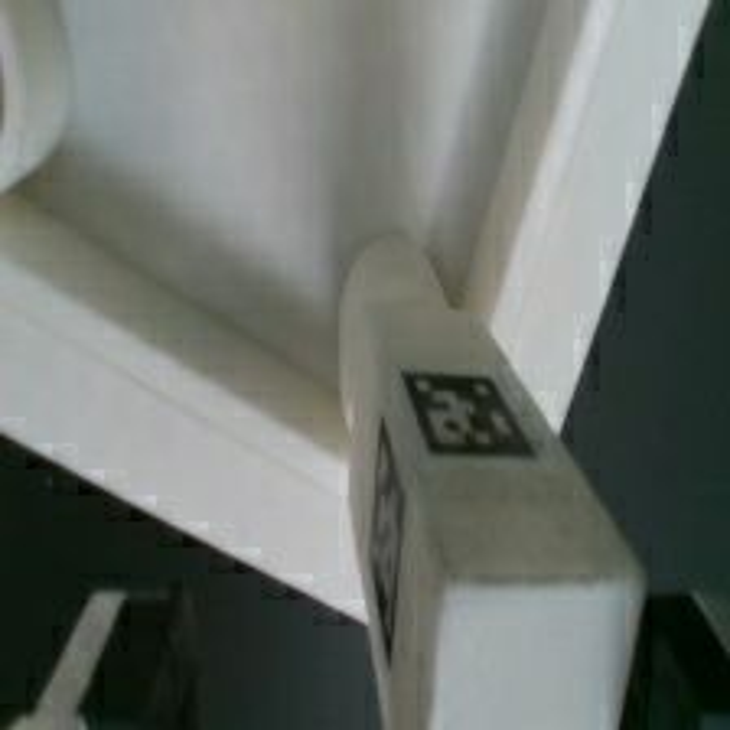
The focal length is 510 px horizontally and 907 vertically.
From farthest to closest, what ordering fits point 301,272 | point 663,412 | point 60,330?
point 663,412, point 301,272, point 60,330

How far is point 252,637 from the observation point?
190mm

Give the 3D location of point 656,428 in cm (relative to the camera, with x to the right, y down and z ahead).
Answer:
(10.1, 1.4, 18.3)

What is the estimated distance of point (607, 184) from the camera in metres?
0.134

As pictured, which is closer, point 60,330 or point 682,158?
point 60,330

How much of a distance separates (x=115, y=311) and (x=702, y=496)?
7.93 inches

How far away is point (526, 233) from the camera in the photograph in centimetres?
13.5

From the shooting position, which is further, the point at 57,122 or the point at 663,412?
the point at 663,412

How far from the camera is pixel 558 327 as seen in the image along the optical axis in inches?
5.57

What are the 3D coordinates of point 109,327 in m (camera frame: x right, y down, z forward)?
(-0.068, -0.005, 0.134)

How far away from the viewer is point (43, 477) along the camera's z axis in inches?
6.70

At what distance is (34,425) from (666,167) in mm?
189

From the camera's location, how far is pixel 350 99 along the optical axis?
0.150m

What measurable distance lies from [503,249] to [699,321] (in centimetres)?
8.2

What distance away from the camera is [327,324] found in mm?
164

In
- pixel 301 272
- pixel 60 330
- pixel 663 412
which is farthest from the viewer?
pixel 663 412

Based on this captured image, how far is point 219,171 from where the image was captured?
0.498 feet

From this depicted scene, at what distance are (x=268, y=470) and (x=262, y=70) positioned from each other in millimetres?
64

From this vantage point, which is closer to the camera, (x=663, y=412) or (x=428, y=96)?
(x=428, y=96)

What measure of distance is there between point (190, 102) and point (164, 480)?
0.199 ft

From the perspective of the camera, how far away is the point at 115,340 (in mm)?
135

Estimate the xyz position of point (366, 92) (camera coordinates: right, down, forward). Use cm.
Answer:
(-0.1, -4.4, 15.0)

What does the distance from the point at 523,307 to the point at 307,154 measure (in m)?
0.067
